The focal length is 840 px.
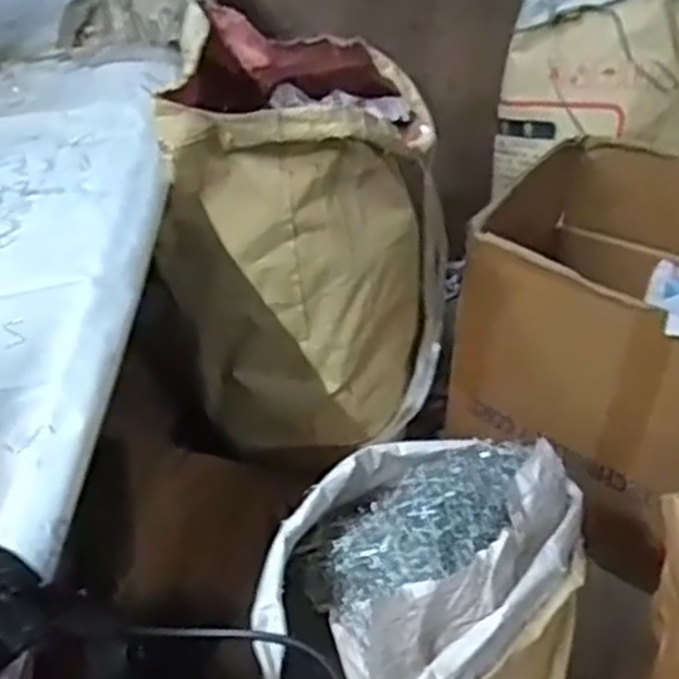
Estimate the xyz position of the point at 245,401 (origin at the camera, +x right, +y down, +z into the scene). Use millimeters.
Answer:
(-127, 84, 1114)

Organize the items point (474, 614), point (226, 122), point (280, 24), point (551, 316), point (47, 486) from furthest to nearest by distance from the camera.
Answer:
point (280, 24) > point (551, 316) > point (226, 122) > point (474, 614) > point (47, 486)

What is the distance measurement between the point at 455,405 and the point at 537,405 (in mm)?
157

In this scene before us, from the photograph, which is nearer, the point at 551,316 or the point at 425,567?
the point at 425,567

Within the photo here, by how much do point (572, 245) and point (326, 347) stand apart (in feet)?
1.583

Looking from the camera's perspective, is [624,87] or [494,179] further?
[494,179]

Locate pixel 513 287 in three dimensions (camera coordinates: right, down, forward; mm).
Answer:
(210, -59, 1048)

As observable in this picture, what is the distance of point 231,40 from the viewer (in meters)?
1.056

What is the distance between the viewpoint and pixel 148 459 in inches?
41.72

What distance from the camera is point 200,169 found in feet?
3.108

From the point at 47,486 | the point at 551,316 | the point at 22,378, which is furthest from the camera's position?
the point at 551,316

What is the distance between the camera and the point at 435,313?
1163 mm

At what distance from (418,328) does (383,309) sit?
0.294 ft

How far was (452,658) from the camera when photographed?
62.1cm

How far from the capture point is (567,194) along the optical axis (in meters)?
1.291

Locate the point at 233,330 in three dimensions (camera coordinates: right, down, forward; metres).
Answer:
(-0.134, -0.009, 1.058)

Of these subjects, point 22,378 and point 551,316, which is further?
point 551,316

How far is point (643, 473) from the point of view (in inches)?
40.93

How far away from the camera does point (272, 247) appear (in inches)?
38.74

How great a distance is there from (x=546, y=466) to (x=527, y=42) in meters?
0.833

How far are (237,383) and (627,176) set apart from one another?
2.039 ft

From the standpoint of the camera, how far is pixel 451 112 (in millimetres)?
1548

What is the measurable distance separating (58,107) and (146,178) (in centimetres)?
22.3
